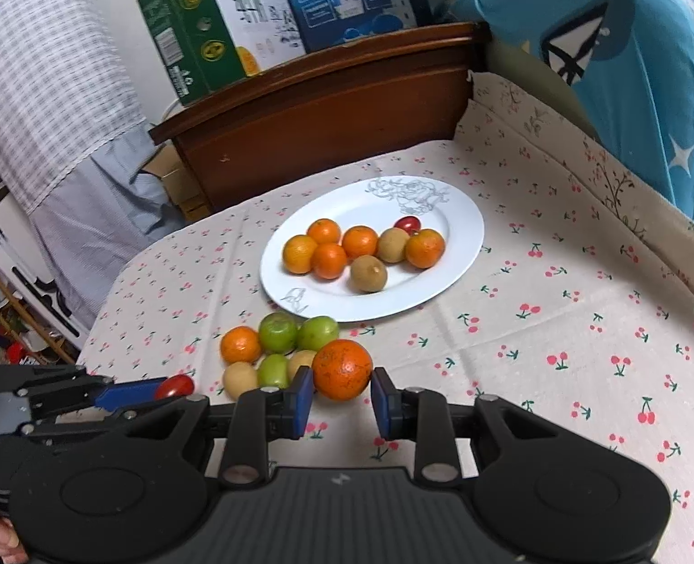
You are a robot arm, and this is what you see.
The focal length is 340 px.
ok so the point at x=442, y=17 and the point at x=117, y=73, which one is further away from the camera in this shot the point at x=117, y=73
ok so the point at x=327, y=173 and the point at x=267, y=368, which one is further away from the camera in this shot the point at x=327, y=173
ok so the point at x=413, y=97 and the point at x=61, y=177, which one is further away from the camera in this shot the point at x=61, y=177
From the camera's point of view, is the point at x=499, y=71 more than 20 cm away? yes
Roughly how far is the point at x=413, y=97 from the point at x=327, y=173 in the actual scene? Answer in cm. 15.7 cm
